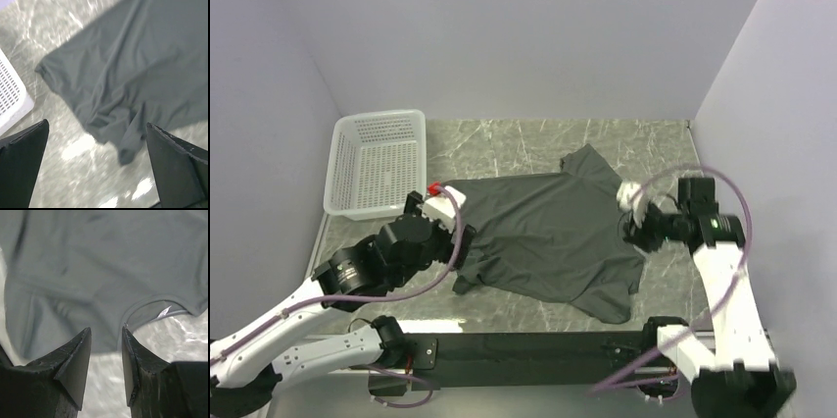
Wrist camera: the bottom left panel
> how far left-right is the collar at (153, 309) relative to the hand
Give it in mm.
Estimate: 84 mm right.
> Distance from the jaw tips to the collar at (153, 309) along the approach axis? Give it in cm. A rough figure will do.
14 cm forward.
